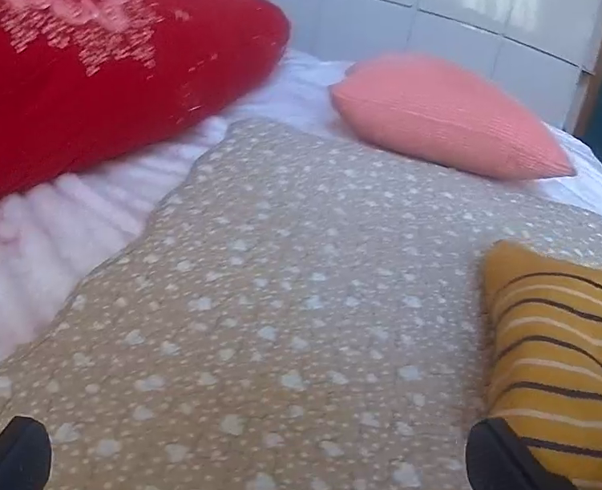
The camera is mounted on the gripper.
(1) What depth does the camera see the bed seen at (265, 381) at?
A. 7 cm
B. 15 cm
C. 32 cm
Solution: C
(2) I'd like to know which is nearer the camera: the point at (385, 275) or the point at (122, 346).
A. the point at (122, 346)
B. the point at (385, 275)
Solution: A
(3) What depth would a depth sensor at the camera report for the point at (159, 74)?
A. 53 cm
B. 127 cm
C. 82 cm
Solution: A
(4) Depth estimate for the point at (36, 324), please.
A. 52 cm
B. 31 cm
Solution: B
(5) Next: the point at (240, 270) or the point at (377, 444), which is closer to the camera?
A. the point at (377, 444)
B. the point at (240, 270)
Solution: A
